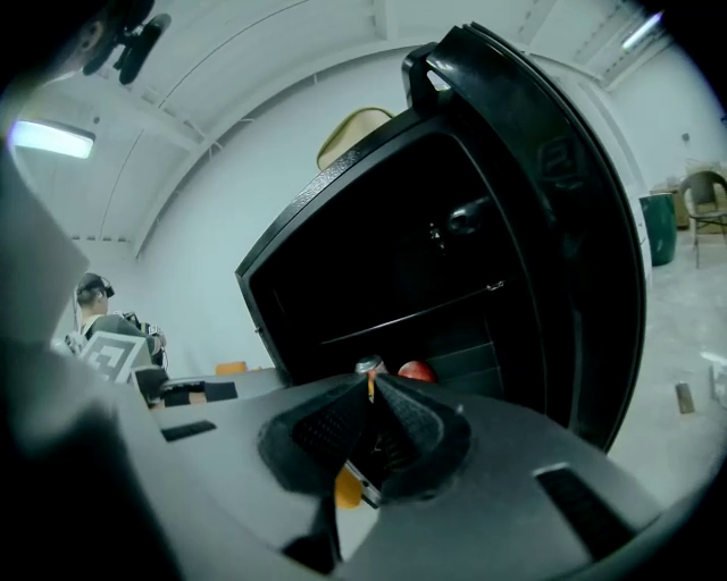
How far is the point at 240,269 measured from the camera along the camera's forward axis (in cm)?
23.8

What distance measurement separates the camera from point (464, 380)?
392 mm

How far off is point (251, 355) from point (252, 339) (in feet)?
0.445

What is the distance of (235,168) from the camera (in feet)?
3.229

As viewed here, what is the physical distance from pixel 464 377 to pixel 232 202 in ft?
5.455

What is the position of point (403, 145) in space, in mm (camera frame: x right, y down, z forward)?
(27, -112, 108)

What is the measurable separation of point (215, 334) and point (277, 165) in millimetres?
1374

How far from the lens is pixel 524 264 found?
0.095m

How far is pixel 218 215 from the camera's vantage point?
1.020 m

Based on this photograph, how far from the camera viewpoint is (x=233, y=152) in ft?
3.237

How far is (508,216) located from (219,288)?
155.0cm

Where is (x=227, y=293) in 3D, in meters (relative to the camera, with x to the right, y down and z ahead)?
(-1.029, 0.028, 1.043)

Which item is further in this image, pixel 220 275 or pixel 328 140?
pixel 220 275

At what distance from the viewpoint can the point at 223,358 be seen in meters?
1.105

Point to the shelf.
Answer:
[415,316]

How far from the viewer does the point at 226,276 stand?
3.394ft

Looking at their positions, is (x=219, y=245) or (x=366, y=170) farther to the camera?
(x=219, y=245)

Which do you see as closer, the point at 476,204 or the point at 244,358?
the point at 476,204
